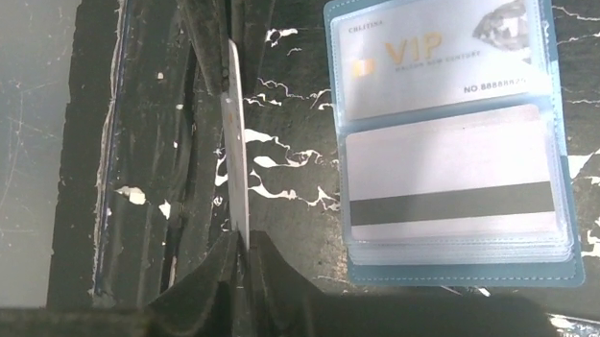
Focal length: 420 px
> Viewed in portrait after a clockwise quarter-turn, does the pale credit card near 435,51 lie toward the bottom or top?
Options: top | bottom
bottom
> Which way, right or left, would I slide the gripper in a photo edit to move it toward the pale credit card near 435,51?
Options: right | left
right
